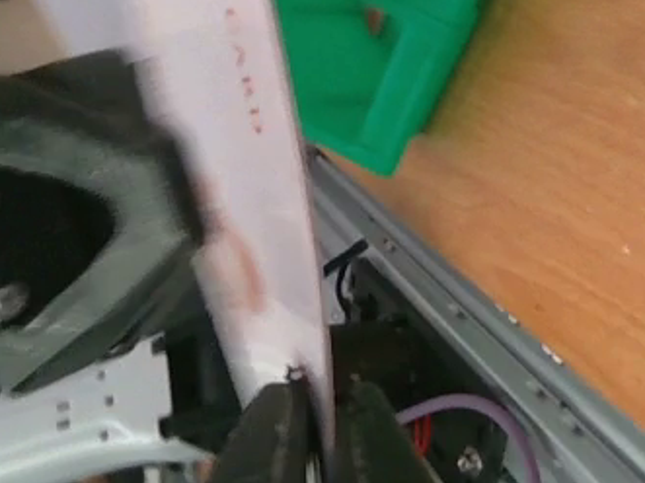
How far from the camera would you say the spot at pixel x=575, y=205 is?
34.4 centimetres
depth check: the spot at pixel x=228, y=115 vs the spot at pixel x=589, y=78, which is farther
the spot at pixel x=589, y=78
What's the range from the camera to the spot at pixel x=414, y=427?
45.4 centimetres
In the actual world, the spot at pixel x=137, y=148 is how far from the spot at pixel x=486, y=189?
32.5 centimetres
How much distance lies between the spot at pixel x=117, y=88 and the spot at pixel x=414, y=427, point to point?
34.3 centimetres
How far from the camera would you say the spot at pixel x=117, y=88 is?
15.4 centimetres
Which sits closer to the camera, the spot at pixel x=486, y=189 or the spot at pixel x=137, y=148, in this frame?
the spot at pixel x=137, y=148
